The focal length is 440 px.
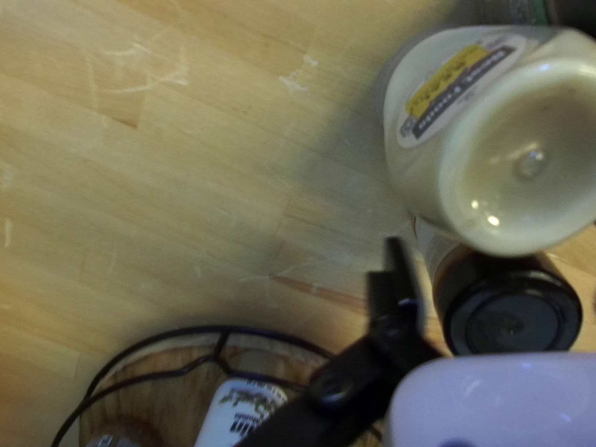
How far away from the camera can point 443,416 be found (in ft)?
0.226

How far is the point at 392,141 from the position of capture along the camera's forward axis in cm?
14.4

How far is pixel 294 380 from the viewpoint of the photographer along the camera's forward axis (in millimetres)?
254

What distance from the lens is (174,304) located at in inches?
11.15

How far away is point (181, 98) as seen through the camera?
0.228 metres

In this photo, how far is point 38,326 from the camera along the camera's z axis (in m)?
0.303

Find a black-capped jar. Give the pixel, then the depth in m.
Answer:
(512,319), 0.138 m

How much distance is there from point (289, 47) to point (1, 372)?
30.5 centimetres

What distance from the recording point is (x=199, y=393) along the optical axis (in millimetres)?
278

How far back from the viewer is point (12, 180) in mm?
259

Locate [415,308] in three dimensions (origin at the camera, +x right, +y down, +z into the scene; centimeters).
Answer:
(3.3, 2.3, 11.7)

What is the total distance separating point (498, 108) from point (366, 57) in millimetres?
136

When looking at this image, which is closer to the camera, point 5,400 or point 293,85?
point 293,85

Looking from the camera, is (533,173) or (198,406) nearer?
(533,173)

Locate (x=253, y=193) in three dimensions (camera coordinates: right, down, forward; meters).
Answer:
(-0.025, -0.017, 0.245)

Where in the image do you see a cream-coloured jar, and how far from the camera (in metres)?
(544, 157), 0.088 metres

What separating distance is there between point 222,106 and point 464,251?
0.142 metres

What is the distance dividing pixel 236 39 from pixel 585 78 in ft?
0.551

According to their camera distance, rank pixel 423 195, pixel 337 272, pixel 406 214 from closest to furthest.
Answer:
pixel 423 195 → pixel 406 214 → pixel 337 272
